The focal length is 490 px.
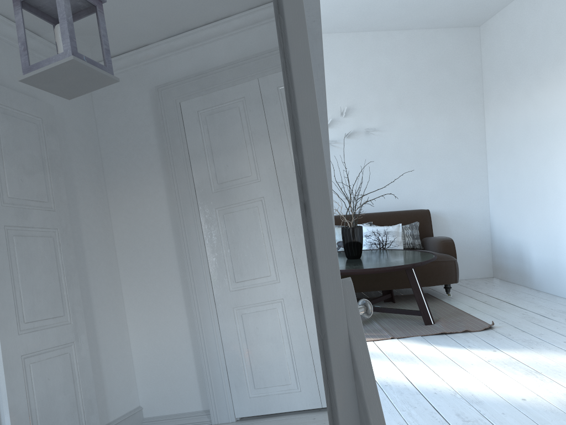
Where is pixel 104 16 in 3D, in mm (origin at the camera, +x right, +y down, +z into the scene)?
(-189, -216, 517)

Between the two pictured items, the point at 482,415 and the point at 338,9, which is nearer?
the point at 482,415

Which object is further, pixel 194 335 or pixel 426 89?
pixel 426 89

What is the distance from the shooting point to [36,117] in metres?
0.46

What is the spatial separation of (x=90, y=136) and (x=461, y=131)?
5.52 m

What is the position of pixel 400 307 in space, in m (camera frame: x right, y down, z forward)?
(1.05, 0.77, 4.39)

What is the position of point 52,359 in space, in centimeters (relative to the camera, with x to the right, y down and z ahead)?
(-21, 13, 45)

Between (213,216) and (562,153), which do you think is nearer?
(213,216)

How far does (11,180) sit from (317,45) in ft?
3.23

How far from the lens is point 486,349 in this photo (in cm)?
309

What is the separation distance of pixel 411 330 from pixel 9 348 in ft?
11.4

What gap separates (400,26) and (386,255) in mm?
2646

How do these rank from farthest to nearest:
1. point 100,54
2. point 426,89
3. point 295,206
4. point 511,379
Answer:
point 426,89
point 511,379
point 295,206
point 100,54

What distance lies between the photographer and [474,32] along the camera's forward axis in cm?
545

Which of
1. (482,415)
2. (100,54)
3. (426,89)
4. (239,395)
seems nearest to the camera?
(100,54)

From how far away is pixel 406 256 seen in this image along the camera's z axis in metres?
4.03

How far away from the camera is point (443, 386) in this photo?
8.38 feet

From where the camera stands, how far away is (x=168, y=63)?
559 mm

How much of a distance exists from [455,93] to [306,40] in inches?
207

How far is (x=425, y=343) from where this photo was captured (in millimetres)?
3289

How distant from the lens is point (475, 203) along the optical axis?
552cm

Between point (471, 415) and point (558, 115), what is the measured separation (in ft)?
10.2

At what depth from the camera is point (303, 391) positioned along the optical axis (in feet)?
2.07
